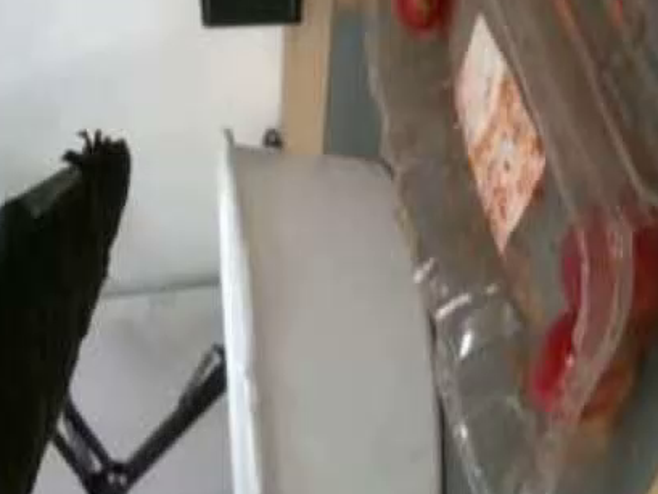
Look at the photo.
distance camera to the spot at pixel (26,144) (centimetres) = 99.0
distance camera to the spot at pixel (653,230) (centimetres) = 18.7
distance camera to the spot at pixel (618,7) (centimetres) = 19.2
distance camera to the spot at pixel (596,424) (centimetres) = 22.9
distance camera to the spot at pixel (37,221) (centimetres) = 10.4
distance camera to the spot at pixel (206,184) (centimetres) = 106.7
